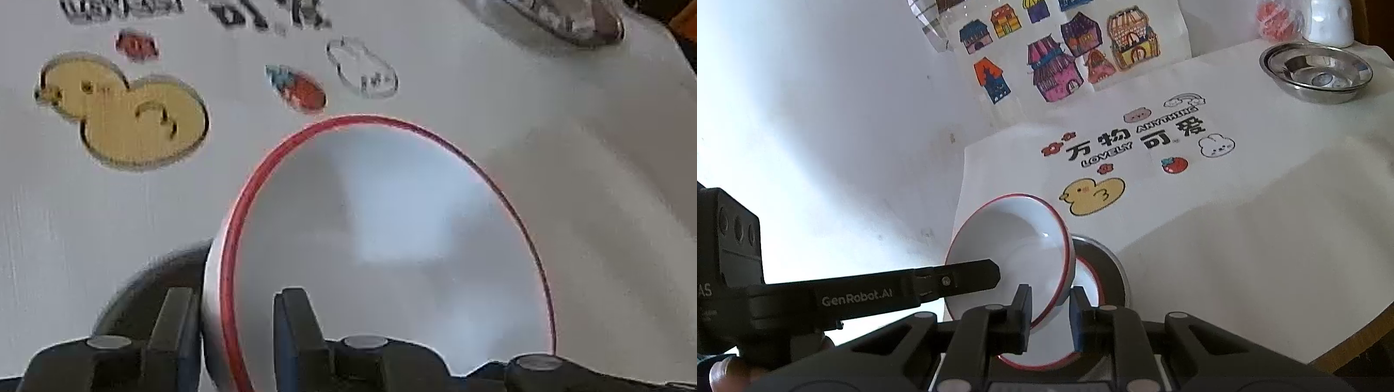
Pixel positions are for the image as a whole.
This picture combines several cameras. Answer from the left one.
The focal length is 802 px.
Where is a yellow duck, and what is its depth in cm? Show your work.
Location: (122, 114)
Edge pixels: (35, 92), (204, 139)
Size in the image = √((204 − 35)² + (139 − 92)²) = 175 px
True size ≈ 7.0 cm
Distance from the camera = focal length × true size ÷ size in the image = 802 × 7.0 ÷ 175 = 32.1 cm
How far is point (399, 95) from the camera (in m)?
0.41
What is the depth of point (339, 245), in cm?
17.9
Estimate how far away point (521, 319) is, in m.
0.17
